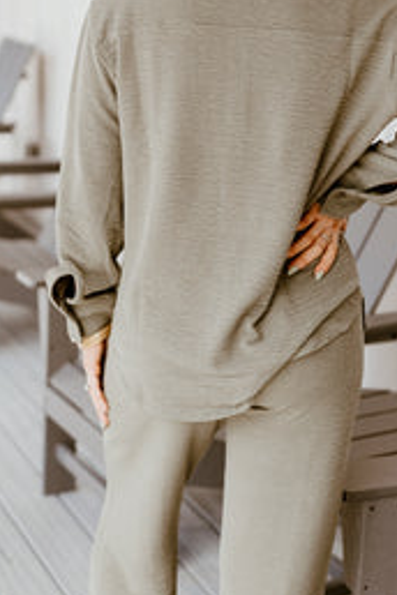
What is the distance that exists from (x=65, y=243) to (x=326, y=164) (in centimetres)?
40

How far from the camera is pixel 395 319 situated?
3.05 m

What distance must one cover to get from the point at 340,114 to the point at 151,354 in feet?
1.39

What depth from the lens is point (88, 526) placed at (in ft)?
10.5

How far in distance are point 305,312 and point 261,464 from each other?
233 mm

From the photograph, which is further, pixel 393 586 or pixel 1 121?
pixel 1 121

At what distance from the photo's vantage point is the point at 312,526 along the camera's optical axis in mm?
1856

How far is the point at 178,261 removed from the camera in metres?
1.73

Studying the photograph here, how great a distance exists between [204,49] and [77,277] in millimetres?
426

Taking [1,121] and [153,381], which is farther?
[1,121]

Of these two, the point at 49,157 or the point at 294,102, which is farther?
the point at 49,157

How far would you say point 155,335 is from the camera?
5.87 feet

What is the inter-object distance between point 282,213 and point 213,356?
22cm

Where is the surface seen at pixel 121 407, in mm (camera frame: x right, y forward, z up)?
(-113, 1898, -161)

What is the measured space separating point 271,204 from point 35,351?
2.90 metres

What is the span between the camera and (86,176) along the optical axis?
1807 mm

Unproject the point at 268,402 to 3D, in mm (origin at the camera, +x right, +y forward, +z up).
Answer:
(99, 1797, -147)

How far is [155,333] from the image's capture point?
1.79 metres

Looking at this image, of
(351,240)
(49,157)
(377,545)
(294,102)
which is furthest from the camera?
(49,157)

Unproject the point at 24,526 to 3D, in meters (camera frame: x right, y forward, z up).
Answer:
(-0.43, 3.19, -0.56)

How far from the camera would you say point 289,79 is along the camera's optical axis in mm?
1637

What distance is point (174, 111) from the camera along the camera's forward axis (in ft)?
5.47

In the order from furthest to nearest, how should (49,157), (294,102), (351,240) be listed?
(49,157) > (351,240) > (294,102)
